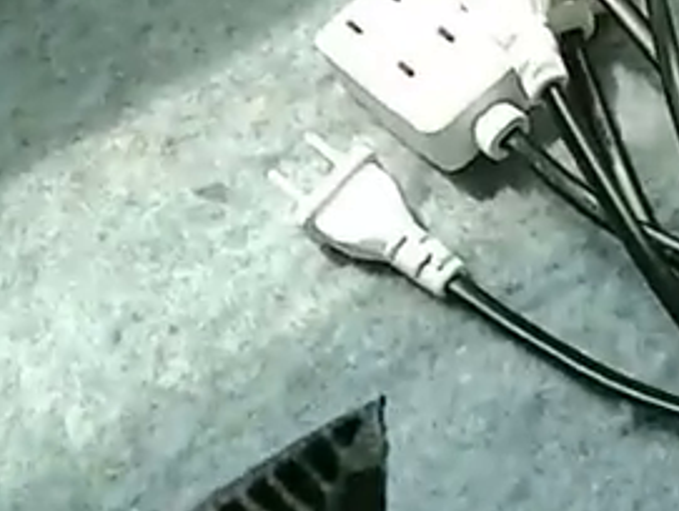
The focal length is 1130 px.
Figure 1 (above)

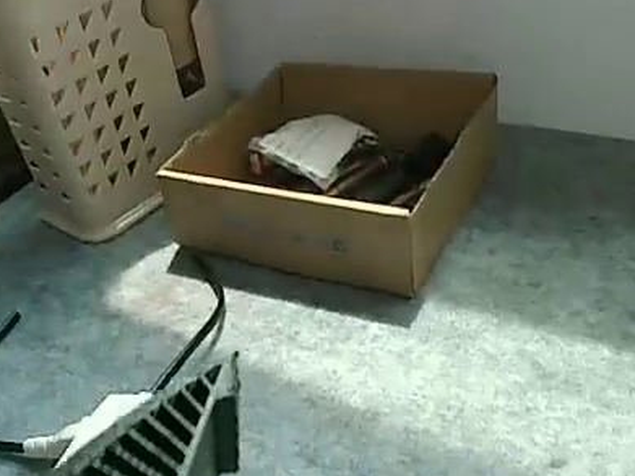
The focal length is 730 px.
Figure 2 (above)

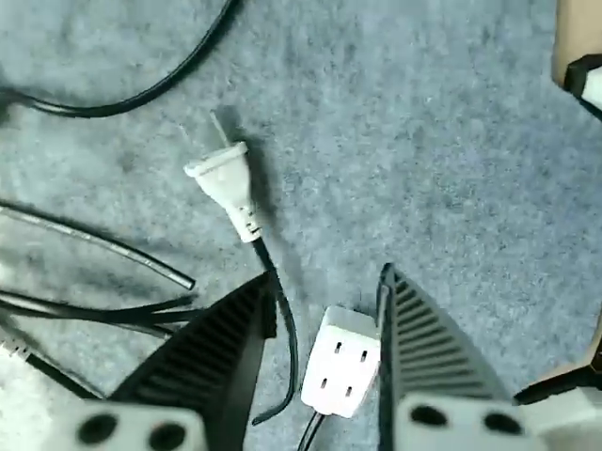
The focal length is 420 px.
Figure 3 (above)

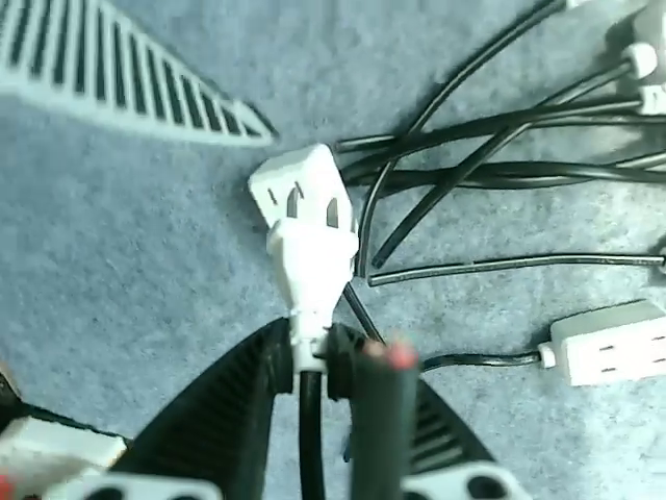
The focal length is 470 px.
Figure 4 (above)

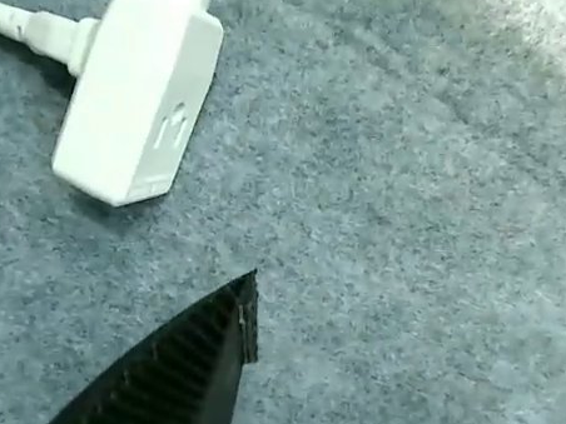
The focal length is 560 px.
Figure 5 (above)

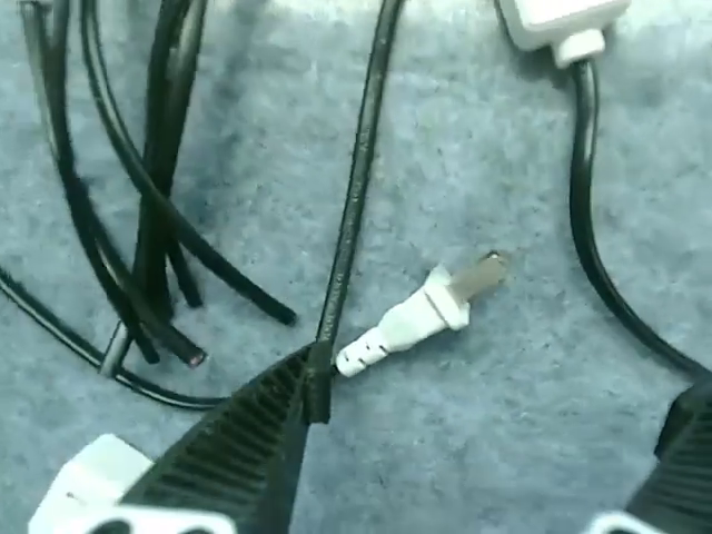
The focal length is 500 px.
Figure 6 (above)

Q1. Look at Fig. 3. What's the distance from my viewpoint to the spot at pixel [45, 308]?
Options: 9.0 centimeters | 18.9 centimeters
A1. 18.9 centimeters

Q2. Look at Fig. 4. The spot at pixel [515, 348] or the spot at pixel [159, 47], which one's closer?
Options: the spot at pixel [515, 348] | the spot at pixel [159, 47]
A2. the spot at pixel [159, 47]

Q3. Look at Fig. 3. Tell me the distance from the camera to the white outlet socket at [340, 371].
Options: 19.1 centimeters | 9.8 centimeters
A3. 19.1 centimeters

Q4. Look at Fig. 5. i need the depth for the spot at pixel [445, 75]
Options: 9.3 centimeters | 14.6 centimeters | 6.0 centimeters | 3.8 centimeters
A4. 14.6 centimeters

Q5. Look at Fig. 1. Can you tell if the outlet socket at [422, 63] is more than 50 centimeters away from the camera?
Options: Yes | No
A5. No

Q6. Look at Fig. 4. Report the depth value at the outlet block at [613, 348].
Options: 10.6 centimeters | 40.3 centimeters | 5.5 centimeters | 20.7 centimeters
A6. 20.7 centimeters

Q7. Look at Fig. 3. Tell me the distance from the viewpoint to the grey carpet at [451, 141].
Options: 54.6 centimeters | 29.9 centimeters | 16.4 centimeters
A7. 16.4 centimeters

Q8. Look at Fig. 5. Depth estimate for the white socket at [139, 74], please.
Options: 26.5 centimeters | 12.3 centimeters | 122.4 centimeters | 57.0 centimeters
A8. 12.3 centimeters

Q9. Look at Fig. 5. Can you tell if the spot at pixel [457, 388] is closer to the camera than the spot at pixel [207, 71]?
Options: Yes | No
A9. No

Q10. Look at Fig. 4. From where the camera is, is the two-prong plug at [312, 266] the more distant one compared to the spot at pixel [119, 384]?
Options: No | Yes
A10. No

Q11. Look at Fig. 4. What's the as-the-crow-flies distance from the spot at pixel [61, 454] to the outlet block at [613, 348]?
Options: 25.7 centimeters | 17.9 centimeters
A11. 25.7 centimeters

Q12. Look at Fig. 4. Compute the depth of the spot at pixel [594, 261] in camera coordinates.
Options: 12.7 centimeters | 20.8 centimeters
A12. 20.8 centimeters

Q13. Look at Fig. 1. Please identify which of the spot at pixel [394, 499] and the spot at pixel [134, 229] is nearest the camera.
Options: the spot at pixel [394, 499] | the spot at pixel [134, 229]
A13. the spot at pixel [394, 499]

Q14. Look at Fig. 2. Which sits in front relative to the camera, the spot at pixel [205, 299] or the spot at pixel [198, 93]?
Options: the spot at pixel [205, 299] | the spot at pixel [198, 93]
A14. the spot at pixel [205, 299]

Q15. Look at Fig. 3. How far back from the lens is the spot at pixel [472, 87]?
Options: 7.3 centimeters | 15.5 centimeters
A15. 15.5 centimeters

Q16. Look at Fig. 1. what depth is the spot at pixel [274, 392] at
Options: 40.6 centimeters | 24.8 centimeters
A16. 24.8 centimeters

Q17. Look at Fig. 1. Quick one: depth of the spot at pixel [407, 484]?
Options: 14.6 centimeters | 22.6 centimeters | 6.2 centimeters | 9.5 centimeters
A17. 22.6 centimeters

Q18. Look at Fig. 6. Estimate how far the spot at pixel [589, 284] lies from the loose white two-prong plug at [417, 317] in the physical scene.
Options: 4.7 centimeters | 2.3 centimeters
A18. 4.7 centimeters

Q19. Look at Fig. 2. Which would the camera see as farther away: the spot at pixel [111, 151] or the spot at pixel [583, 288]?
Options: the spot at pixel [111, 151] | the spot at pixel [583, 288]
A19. the spot at pixel [111, 151]

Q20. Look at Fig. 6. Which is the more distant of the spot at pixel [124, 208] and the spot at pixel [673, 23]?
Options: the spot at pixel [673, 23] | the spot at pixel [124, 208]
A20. the spot at pixel [124, 208]

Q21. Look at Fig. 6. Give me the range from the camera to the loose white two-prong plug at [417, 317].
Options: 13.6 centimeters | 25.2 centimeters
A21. 13.6 centimeters

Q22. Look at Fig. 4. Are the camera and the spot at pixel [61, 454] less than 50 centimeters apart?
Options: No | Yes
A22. Yes

